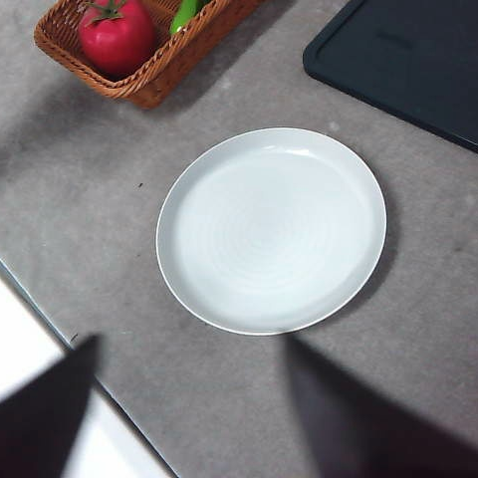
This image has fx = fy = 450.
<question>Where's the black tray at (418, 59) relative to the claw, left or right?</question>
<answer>The black tray at (418, 59)? right.</answer>
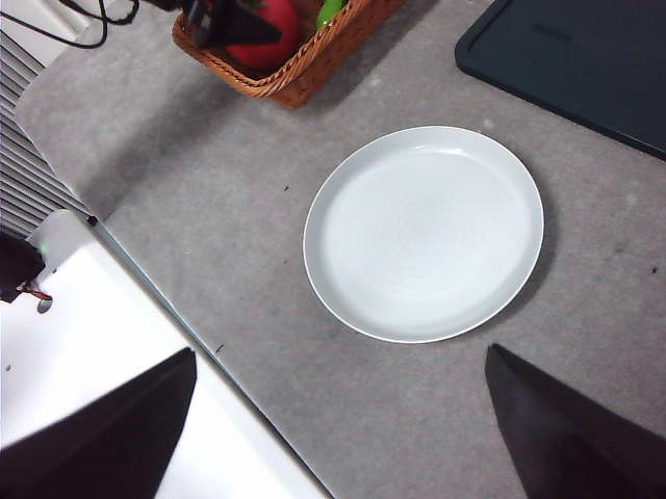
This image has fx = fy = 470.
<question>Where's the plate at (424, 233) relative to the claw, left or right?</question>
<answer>The plate at (424, 233)? right.</answer>
